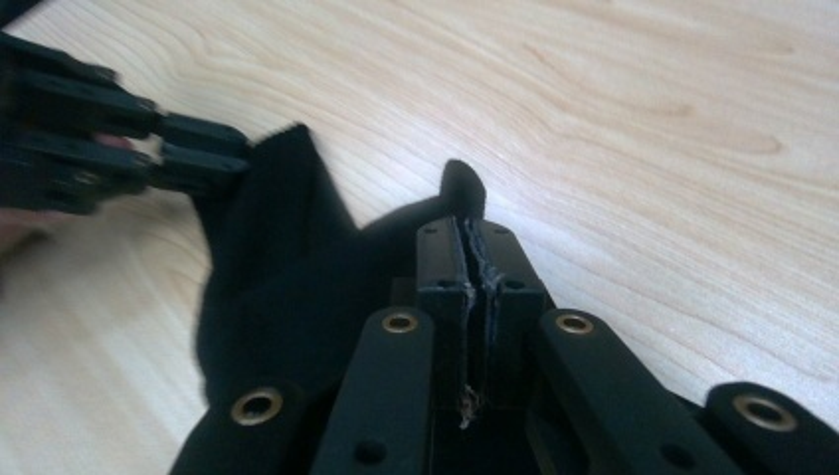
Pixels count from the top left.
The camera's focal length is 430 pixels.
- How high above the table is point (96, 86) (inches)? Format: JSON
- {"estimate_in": 2.5}
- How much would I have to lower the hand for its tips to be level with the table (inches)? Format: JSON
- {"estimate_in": 3.2}
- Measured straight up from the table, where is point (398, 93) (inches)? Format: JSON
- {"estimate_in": 0.0}
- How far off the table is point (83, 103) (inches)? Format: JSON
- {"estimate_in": 2.6}
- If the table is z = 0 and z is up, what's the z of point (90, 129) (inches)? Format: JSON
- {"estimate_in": 2.2}
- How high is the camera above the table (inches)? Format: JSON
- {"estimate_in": 7.3}
